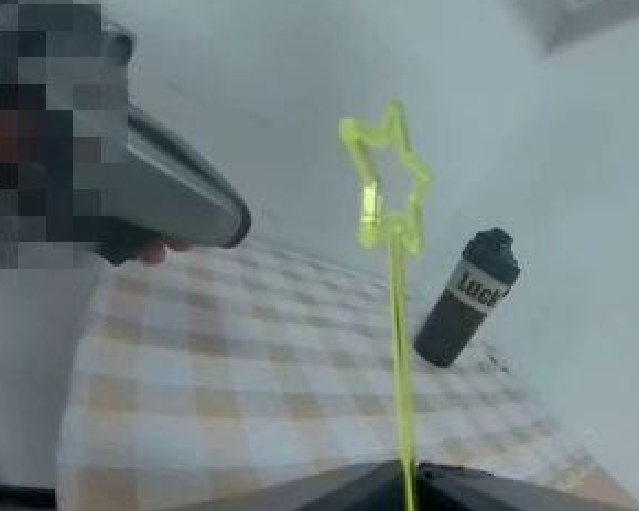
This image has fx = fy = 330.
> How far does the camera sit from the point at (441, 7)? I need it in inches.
About 21.6 inches
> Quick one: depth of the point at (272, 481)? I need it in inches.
About 7.6 inches
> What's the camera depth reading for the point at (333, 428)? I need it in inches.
About 10.2 inches
